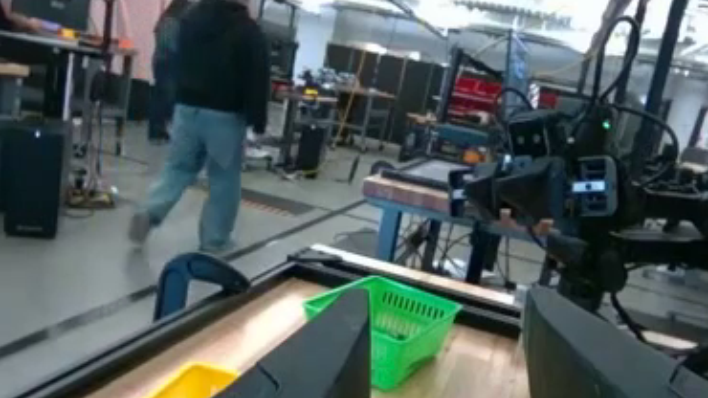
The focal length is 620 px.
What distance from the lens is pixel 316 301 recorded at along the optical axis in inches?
24.32

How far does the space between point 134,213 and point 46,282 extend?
1279mm

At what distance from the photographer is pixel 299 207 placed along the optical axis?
497.2 centimetres

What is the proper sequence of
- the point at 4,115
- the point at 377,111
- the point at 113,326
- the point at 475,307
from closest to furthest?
1. the point at 475,307
2. the point at 113,326
3. the point at 4,115
4. the point at 377,111

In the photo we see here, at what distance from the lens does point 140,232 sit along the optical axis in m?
3.68

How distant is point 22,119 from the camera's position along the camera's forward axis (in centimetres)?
350.0

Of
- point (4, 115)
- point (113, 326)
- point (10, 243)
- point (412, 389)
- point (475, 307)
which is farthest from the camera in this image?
point (4, 115)

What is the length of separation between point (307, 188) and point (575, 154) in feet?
16.60

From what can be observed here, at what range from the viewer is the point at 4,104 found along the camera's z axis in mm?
3666

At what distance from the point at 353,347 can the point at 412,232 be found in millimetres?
2617

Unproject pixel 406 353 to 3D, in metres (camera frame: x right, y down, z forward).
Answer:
(0.048, 0.140, 0.558)

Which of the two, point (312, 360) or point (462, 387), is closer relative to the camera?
point (312, 360)

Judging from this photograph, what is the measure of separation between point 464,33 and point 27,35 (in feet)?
10.65

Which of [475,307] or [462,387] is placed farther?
[475,307]

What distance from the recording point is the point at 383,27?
18.135 feet

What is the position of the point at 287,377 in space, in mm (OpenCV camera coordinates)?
(-7, 20, 71)

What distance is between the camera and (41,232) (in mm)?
3422

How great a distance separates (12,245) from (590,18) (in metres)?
4.37

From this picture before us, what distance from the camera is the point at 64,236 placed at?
346.8 cm

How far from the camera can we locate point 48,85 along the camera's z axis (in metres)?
4.20

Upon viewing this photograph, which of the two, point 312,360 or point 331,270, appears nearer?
point 312,360

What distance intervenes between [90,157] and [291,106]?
1.84 meters

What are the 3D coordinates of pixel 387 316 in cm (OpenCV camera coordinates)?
(3.9, 13.3, 69.8)
